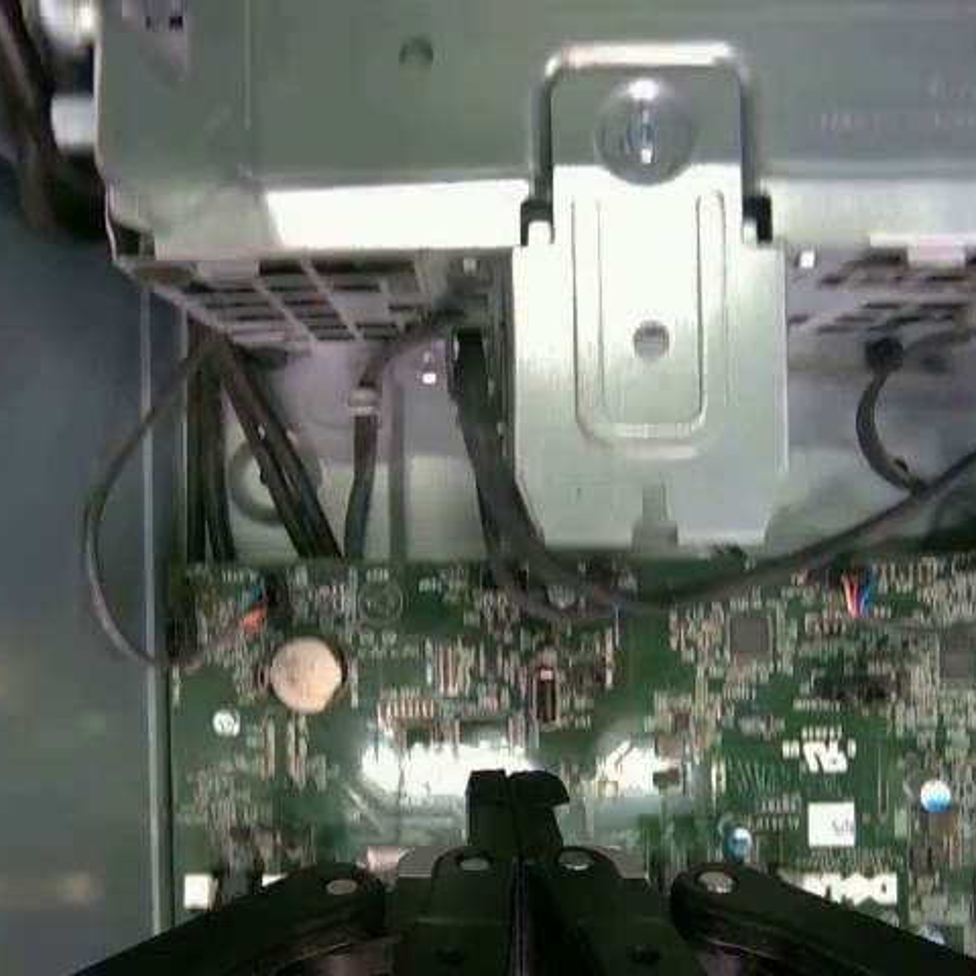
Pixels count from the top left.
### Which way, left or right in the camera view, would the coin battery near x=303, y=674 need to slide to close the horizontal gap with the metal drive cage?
right

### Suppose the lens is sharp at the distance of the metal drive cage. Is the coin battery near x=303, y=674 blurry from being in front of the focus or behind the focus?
behind the focus

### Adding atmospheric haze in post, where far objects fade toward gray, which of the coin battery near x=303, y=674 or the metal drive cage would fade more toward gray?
the coin battery

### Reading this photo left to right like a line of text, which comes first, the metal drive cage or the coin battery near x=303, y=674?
the coin battery

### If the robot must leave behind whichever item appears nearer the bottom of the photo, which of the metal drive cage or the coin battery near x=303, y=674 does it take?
the metal drive cage

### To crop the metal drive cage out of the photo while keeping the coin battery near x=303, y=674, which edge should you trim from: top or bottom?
top

